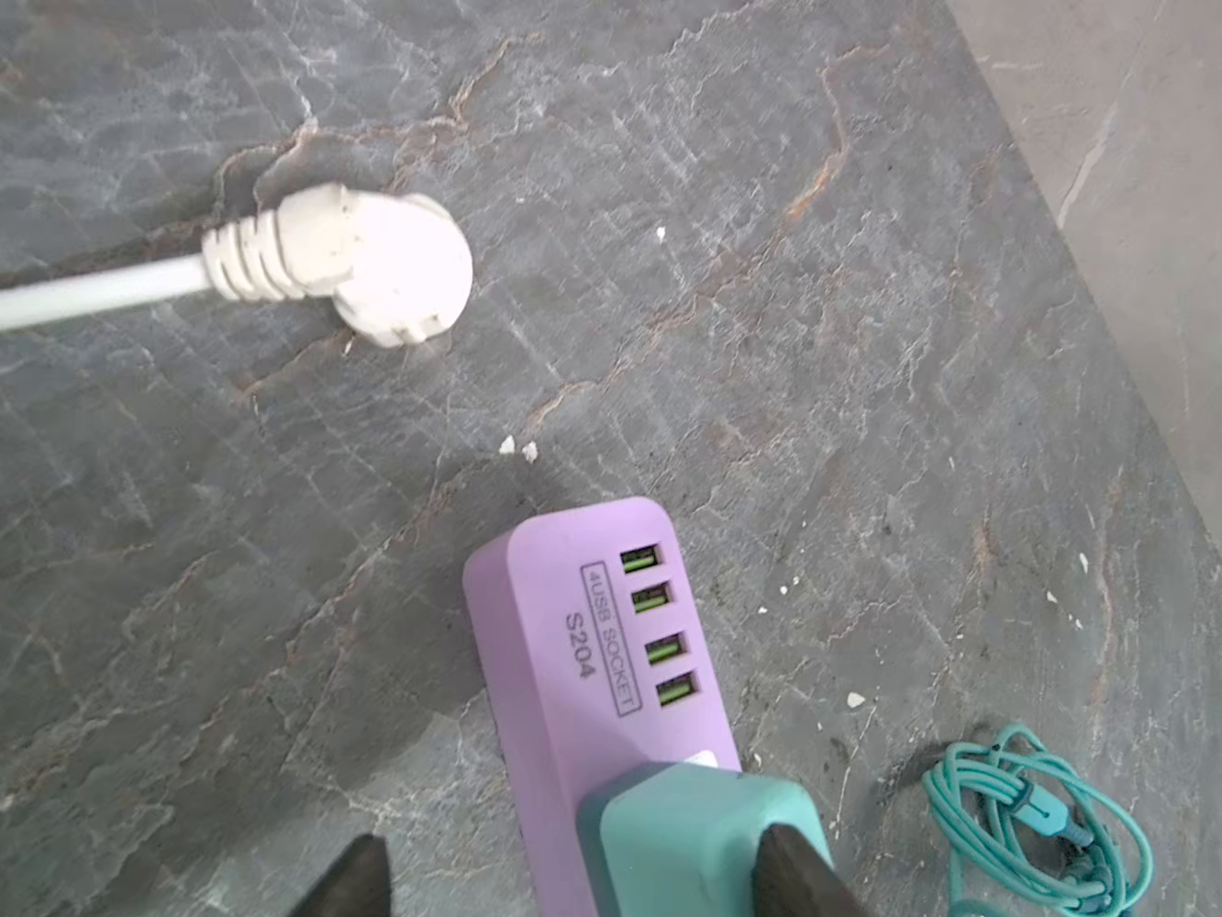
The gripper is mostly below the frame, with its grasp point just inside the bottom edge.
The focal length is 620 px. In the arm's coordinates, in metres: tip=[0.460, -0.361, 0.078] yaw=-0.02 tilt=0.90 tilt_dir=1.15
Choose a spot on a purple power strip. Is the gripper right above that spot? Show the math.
Purple power strip: pixel (551, 587)
Where the gripper would land: (451, 834)
Error right in the picture ≈ 0.011 m
Error up in the picture ≈ 0.051 m
Picture right, in the arm's axes = (cos(yaw), sin(yaw)) = (cos(-0.02), sin(-0.02)) = (1.000, -0.020)
Picture up, in the arm's axes = (-sin(yaw), cos(yaw)) = (0.020, 1.000)
Move = error right * picture right + error up * picture up = 0.011 * (1.000, -0.020) + 0.051 * (0.020, 1.000) = (0.012, 0.051) m
Goal = tip + move = (0.460, -0.361) + (0.012, 0.051) = (0.472, -0.310) m
Length of the move = sqrt(0.012^2 + 0.051^2) = 0.052 m
Lined up (within 0.02 m)? 0.052 >= 0.02, so no
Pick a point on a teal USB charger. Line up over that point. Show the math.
Teal USB charger: pixel (674, 828)
Where the gripper would land: (451, 834)
Error right in the picture ≈ 0.021 m
Error up in the picture ≈ 0.005 m
Picture right, in the arm's axes = (cos(yaw), sin(yaw)) = (cos(-0.02), sin(-0.02)) = (1.000, -0.020)
Picture up, in the arm's axes = (-sin(yaw), cos(yaw)) = (0.020, 1.000)
Move = error right * picture right + error up * picture up = 0.021 * (1.000, -0.020) + 0.005 * (0.020, 1.000) = (0.021, 0.005) m
Goal = tip + move = (0.460, -0.361) + (0.021, 0.005) = (0.481, -0.356) m
Length of the move = sqrt(0.021^2 + 0.005^2) = 0.022 m
Lined up before the move (within 0.02 m)? 0.022 >= 0.02, so no
